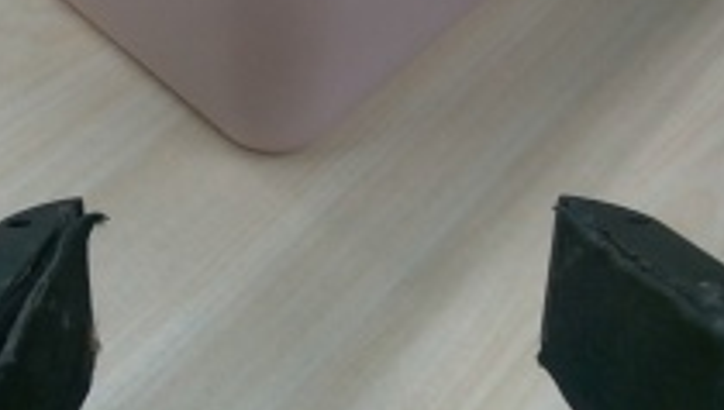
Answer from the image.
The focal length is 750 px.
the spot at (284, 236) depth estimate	0.206 metres
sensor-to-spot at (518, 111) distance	0.237 metres
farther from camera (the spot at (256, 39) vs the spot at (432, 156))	the spot at (432, 156)
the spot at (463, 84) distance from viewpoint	0.240 metres
